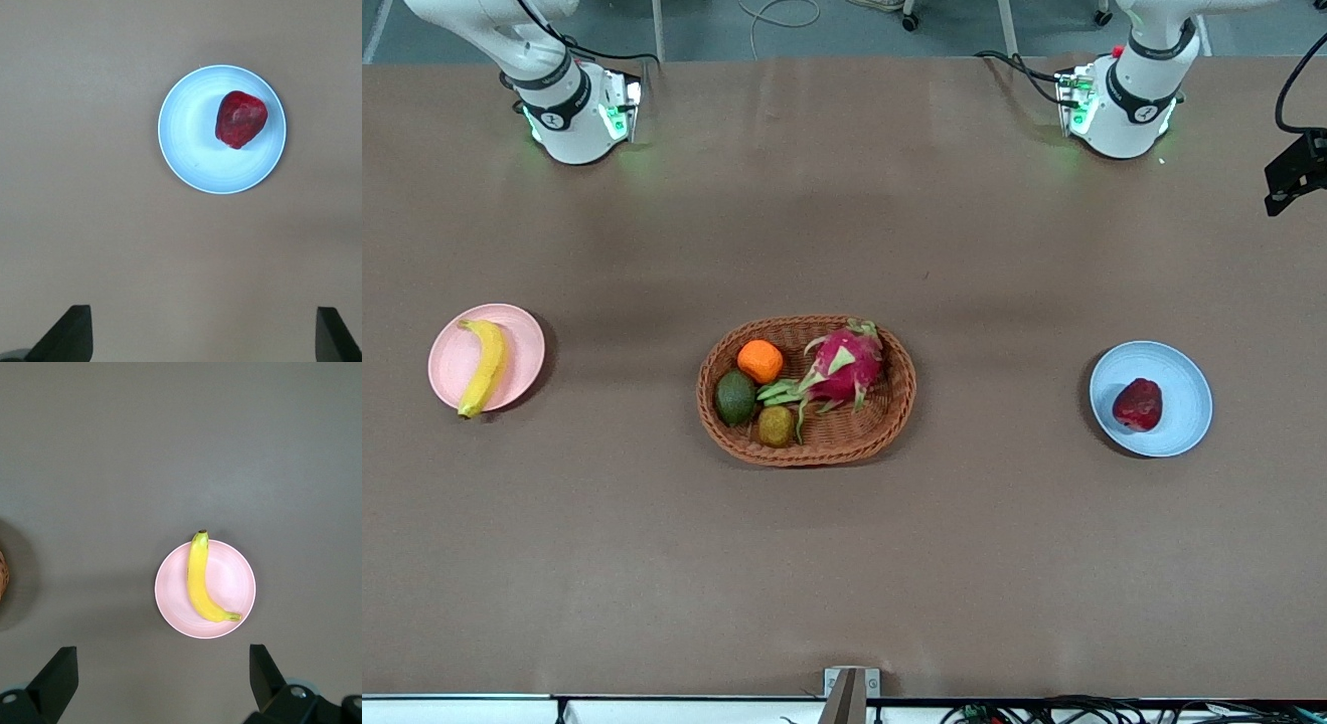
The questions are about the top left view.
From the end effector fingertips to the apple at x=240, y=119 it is three hundred eighty-seven millimetres.
